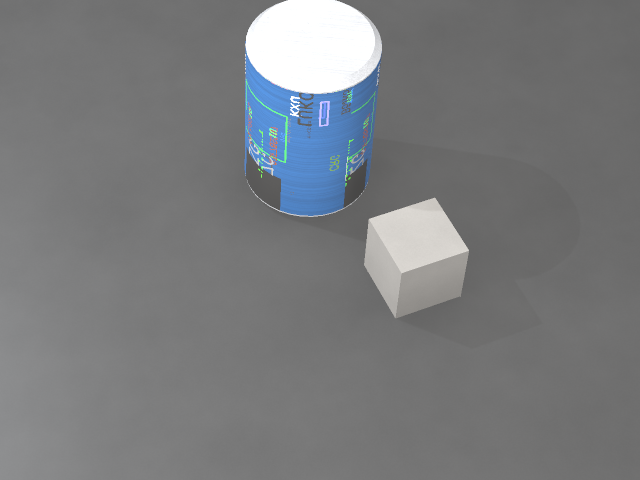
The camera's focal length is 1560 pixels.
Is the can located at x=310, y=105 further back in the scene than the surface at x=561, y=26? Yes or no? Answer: No
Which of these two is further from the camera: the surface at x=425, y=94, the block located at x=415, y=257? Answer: The surface at x=425, y=94
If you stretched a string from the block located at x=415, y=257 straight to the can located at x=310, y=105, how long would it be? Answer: 99 mm
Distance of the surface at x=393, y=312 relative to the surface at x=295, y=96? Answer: 133 mm
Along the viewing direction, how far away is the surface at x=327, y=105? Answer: 828 mm
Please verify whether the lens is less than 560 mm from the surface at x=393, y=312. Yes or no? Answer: No
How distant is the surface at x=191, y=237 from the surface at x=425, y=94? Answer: 184 mm
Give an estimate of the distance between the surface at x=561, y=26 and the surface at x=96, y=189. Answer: 326 mm
